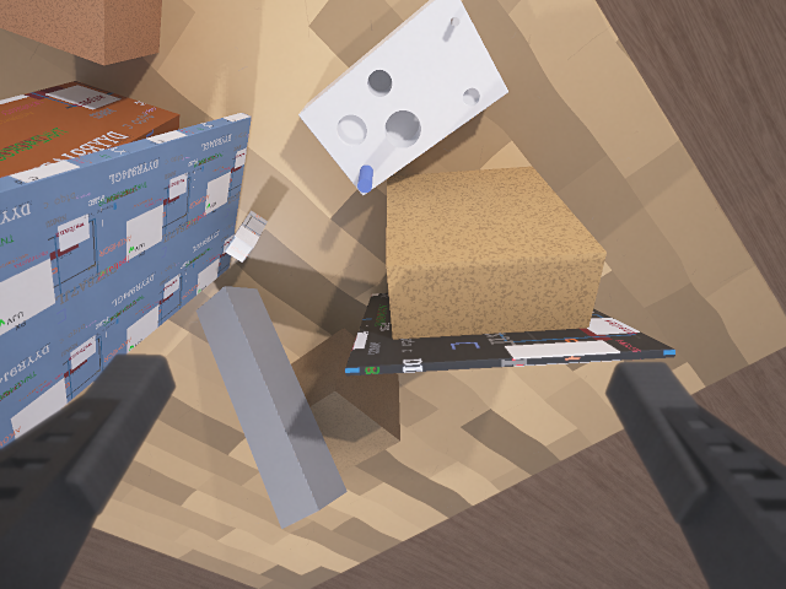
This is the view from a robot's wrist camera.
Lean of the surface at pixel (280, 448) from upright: 45 degrees
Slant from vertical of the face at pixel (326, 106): 90 degrees
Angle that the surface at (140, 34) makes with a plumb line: 0 degrees
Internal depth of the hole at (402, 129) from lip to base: 2cm
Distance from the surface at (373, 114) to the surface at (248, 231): 14cm
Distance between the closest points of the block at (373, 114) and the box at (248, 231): 10cm
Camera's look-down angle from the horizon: 56 degrees
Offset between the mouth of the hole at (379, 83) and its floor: 2cm
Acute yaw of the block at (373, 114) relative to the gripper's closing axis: 37 degrees
